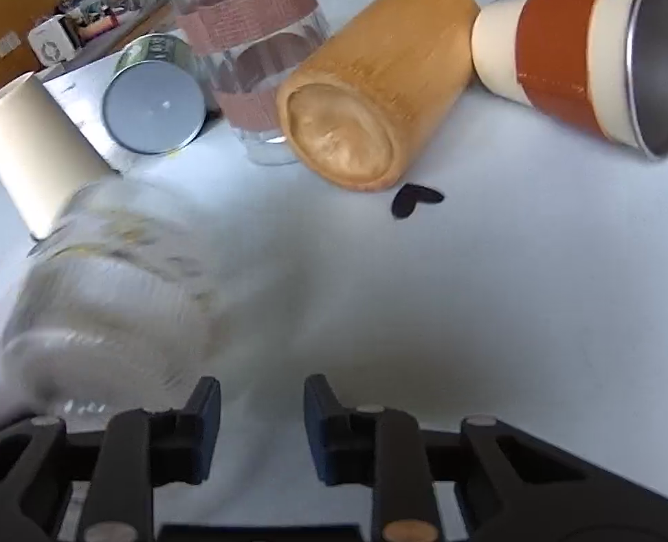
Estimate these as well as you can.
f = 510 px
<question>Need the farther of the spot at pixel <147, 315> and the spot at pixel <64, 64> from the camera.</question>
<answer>The spot at pixel <64, 64></answer>
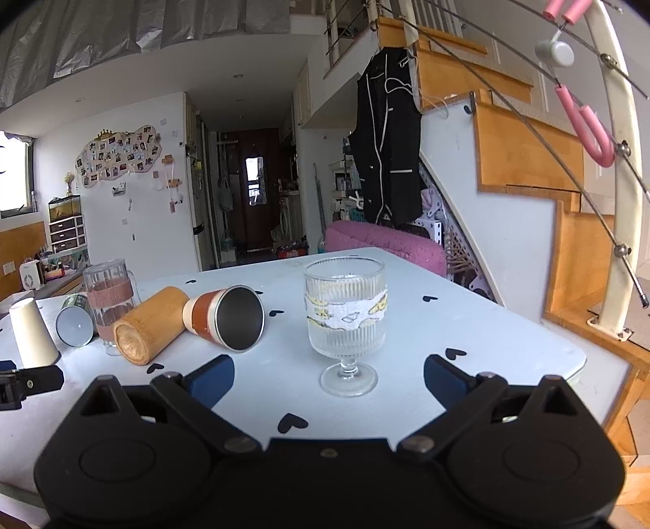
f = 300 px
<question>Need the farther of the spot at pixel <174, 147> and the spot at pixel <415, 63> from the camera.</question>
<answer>The spot at pixel <174, 147></answer>
